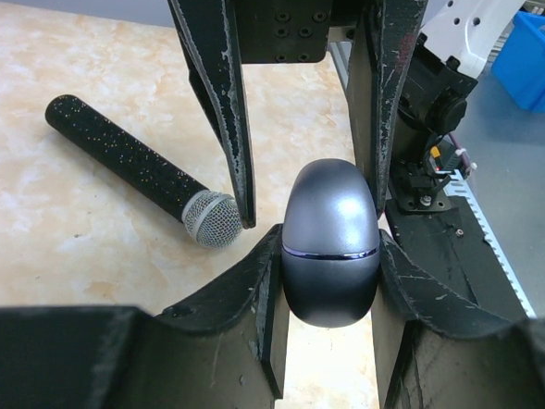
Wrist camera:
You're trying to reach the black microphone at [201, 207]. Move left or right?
left
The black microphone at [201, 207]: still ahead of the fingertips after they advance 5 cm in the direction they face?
yes
